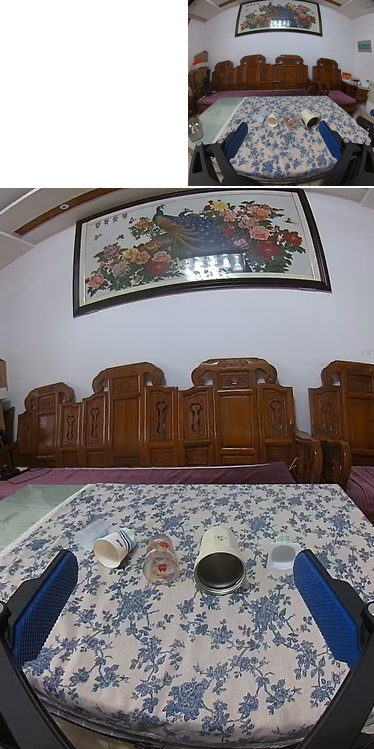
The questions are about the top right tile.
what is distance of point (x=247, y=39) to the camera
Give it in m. 1.46 m
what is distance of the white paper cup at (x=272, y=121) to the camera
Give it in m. 0.51 m
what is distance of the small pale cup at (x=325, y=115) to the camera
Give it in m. 0.55 m
